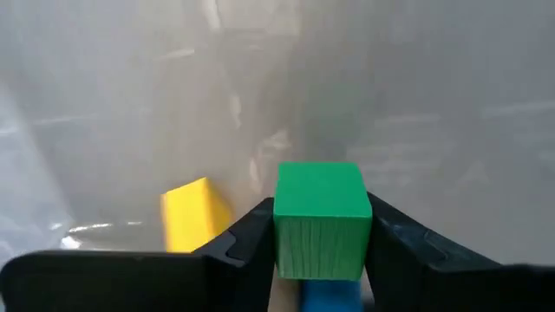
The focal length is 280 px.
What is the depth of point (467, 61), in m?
0.11
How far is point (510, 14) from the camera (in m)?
0.10
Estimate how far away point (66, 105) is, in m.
0.15
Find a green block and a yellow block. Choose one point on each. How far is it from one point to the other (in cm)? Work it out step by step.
Green block: pixel (320, 212), depth: about 8.6 cm
Yellow block: pixel (192, 212), depth: about 15.4 cm
Offset in the image plane: about 6.2 cm
Depth offset = 15.4 - 8.6 = 6.8 cm
Distance = sqrt(offset in the image plane^2 + depth offset^2) = sqrt(6.2^2 + 6.8^2) = 9.2 cm
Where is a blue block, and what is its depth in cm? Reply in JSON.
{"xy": [328, 294], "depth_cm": 12.8}
